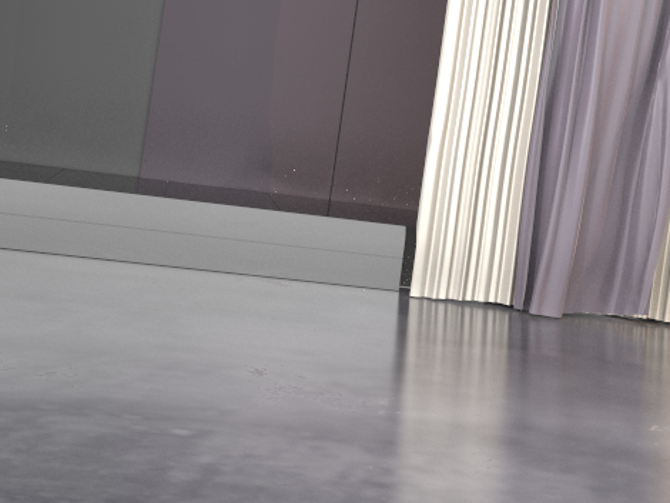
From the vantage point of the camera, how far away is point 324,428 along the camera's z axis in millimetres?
3237

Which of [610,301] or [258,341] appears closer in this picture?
[258,341]

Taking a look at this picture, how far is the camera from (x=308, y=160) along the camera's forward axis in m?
6.75

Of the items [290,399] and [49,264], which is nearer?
[290,399]

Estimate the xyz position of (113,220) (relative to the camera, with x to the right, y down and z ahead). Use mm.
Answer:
(-966, -145, 5675)

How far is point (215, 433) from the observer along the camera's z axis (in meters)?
3.07

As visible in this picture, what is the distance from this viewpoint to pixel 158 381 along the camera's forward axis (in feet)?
11.6

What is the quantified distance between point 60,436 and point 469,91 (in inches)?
125

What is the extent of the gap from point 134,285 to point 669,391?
2096 millimetres

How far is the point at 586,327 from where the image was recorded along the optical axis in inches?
216

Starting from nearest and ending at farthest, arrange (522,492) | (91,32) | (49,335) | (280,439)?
(522,492) → (280,439) → (49,335) → (91,32)

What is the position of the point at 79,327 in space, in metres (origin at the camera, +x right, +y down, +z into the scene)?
(-0.80, 0.23, 4.13)

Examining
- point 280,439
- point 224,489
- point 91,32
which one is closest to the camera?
point 224,489

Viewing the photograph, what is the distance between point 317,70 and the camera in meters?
6.69

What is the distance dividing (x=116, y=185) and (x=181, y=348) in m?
2.11

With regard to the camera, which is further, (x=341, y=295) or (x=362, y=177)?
(x=362, y=177)

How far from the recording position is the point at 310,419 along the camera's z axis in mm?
3305

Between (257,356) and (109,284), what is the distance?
1.22 meters

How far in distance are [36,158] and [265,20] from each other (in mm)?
1364

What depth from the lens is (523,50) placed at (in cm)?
565

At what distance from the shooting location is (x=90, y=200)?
5.65 meters

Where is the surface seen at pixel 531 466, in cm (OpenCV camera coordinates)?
(47, 52, 310)

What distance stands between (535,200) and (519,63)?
64cm
